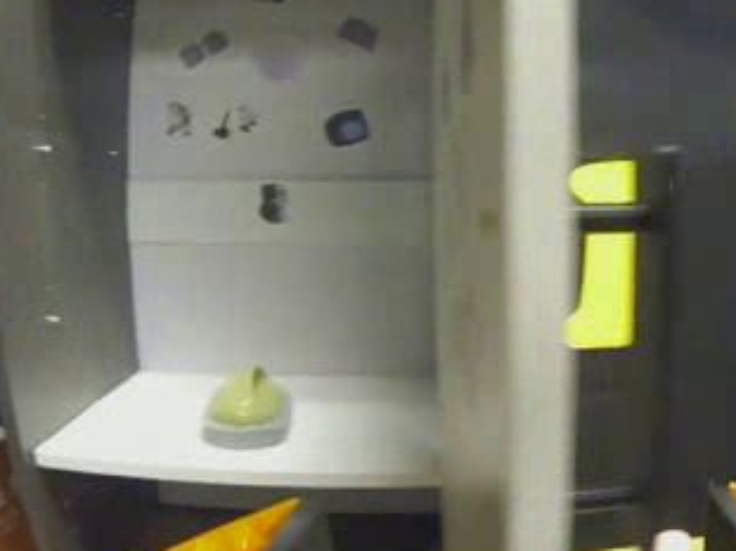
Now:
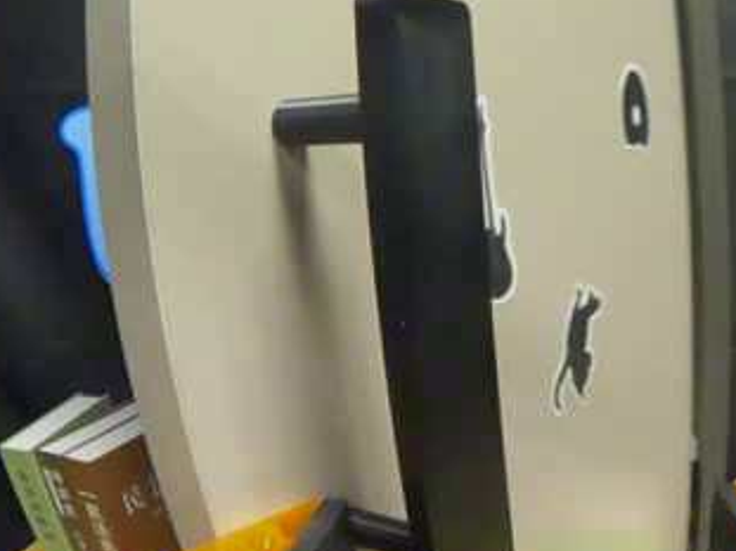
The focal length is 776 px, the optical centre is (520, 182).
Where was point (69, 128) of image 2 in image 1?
out of view
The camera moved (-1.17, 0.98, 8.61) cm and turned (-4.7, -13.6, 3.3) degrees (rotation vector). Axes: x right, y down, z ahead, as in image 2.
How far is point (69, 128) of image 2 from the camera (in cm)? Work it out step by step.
Match in image 1: out of view, so can't triangulate
Depth ≈ 84.3 cm
